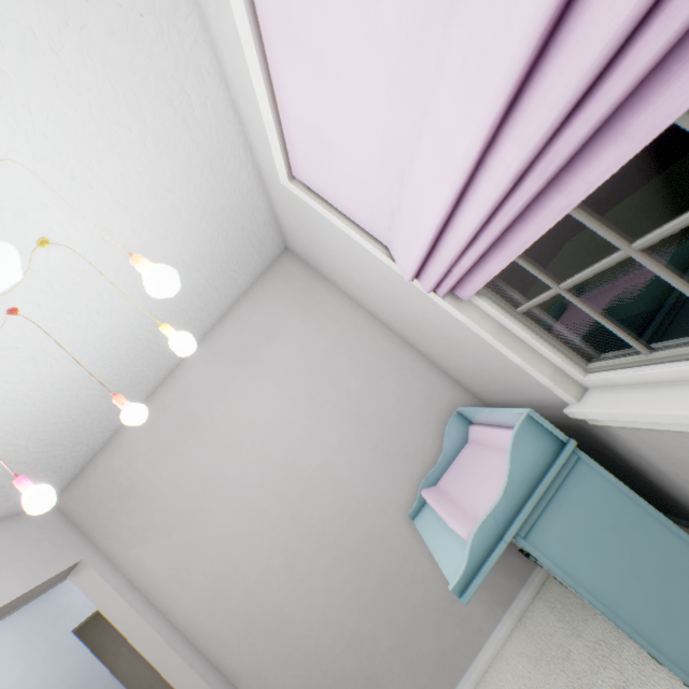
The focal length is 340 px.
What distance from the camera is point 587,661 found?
1.51 metres

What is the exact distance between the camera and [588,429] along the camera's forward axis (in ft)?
4.63

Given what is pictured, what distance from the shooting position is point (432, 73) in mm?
666

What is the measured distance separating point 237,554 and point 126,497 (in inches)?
29.6

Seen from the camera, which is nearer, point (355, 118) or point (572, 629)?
point (355, 118)

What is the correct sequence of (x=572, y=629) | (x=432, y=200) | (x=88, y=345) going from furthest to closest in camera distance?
(x=572, y=629) → (x=88, y=345) → (x=432, y=200)

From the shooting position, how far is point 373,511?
2057 millimetres

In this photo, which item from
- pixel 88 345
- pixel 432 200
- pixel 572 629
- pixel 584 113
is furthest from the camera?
pixel 572 629

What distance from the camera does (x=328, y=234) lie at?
63.8 inches

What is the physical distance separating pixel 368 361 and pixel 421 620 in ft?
4.96

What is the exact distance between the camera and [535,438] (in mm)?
1247

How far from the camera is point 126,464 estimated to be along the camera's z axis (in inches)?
82.8

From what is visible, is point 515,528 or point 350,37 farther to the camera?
point 515,528

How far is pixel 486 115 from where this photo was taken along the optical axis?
1.92 feet

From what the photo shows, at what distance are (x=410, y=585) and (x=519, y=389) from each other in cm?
132

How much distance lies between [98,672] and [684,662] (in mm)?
3845

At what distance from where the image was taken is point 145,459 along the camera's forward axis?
2.11 metres

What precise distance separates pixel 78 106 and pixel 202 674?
253 cm

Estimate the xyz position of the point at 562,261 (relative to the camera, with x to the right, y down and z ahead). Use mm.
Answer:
(12449, -4764, 19672)

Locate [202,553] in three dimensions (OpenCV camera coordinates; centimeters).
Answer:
(-83, 123, 202)

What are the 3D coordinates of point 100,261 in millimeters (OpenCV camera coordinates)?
(-856, -293, 1209)

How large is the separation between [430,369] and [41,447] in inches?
82.2

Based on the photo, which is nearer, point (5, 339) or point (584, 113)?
point (584, 113)
